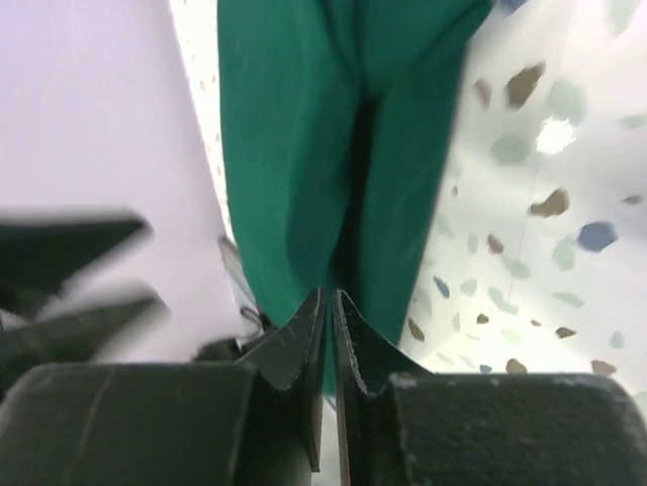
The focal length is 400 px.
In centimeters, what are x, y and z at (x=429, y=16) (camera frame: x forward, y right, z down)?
(13.7, 3.4, -8.1)

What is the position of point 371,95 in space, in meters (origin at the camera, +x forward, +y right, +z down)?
(0.159, 0.016, -0.062)

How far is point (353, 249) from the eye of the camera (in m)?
0.216

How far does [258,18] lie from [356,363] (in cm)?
17.7

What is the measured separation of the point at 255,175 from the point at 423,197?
10.3 centimetres

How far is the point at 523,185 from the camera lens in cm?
17.9

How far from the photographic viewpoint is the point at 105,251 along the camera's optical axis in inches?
6.56

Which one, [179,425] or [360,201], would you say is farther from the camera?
[360,201]

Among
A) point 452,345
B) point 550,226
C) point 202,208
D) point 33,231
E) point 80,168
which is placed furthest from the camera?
point 202,208

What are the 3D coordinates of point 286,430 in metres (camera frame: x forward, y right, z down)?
(0.050, -0.006, 0.023)

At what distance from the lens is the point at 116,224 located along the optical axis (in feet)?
0.526

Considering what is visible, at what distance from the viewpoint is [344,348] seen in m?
0.090

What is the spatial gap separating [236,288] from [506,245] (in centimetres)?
68.1

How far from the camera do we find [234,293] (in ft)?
2.811

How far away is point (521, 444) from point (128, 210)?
74.5cm

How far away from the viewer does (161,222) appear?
715 millimetres

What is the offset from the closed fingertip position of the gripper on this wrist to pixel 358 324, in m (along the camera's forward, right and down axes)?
(-0.044, 0.008, 0.002)

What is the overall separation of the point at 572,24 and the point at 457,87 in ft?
0.174

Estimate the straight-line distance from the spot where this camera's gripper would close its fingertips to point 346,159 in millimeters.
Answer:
63

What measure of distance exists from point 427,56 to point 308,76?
0.150 ft

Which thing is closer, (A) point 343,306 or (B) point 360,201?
(A) point 343,306

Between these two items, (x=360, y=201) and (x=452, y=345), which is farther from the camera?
(x=452, y=345)

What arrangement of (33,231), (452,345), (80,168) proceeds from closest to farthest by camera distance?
(33,231), (452,345), (80,168)

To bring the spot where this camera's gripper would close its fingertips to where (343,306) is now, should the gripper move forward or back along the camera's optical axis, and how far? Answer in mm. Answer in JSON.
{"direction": "back", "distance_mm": 29}

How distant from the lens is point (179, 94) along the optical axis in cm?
64.2

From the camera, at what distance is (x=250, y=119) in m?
0.234

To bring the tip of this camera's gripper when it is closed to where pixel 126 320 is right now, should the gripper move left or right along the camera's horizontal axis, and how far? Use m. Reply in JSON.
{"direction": "left", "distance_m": 0.071}
